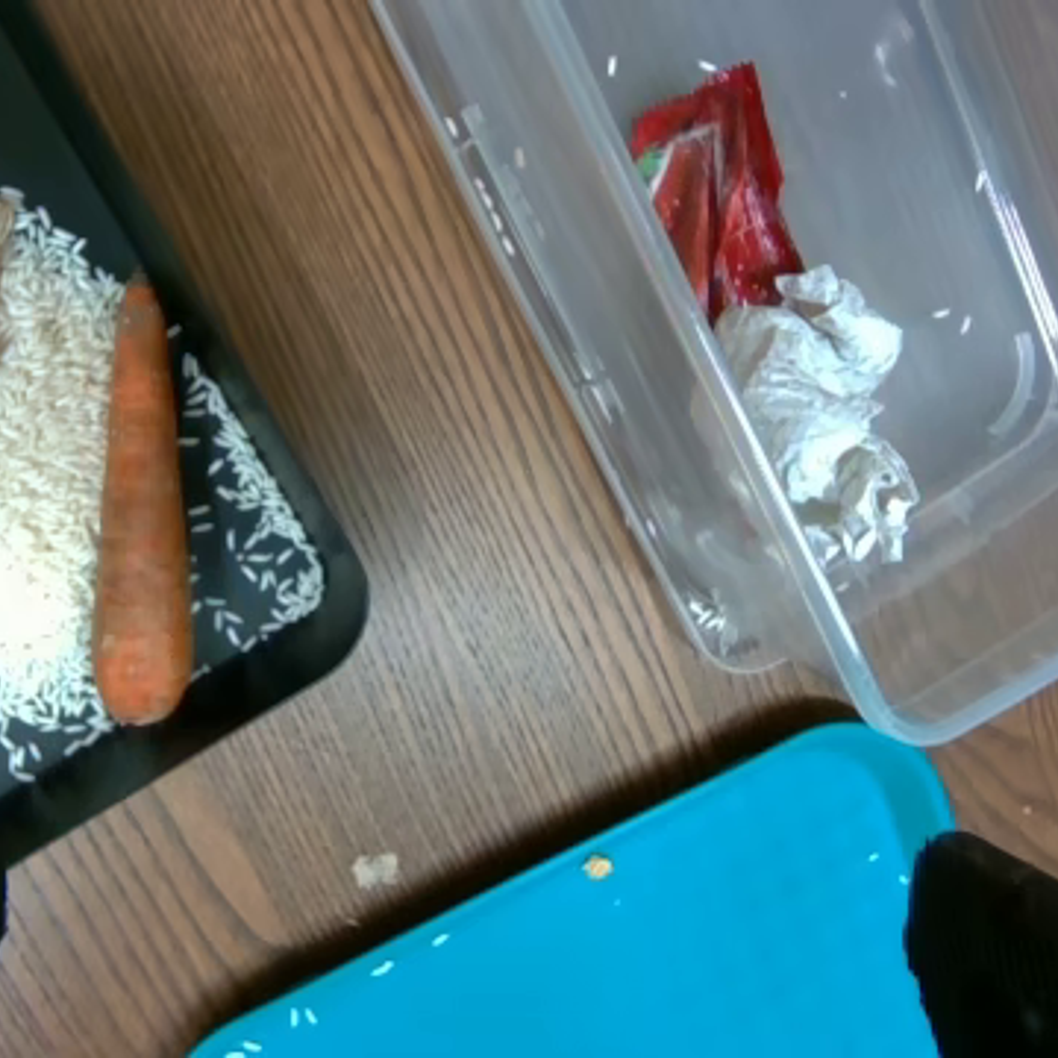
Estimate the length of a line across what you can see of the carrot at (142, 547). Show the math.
Actual size ≈ 12.4 cm
Opposite edges: (142, 283), (142, 721)
Size in pixels = 721 − 283 = 438 px
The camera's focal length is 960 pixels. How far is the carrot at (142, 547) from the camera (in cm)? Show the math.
Depth = focal length × actual size ÷ size in pixels = 960 × 12.4 ÷ 438 = 27.2 cm
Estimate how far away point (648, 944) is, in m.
0.35
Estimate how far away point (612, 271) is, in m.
0.30
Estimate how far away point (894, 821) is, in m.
0.36
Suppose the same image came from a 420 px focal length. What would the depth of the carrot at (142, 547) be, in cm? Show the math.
Depth = focal length × actual size ÷ size in pixels = 420 × 12.4 ÷ 438 = 11.9 cm
